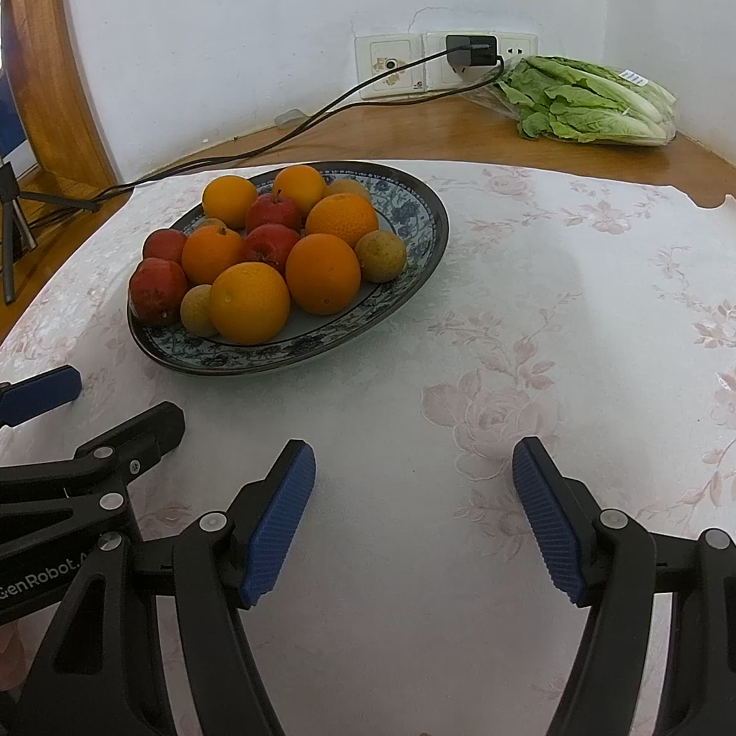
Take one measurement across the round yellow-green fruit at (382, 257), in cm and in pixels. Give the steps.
Actual size ≈ 2.3 cm
Endpoints: (374, 230), (389, 280)
Size in pixels = √((389 - 374)² + (280 - 230)²) = 52 px
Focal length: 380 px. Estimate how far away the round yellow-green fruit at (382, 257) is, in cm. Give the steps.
Distance from the camera = focal length · actual size / size in pixels = 380 · 2.3 / 52 = 16.8 cm
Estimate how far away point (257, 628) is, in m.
0.087
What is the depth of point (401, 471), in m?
0.122
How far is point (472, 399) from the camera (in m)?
0.138
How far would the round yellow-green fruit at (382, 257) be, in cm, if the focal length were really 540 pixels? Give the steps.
Distance from the camera = focal length · actual size / size in pixels = 540 · 2.3 / 52 = 23.9 cm
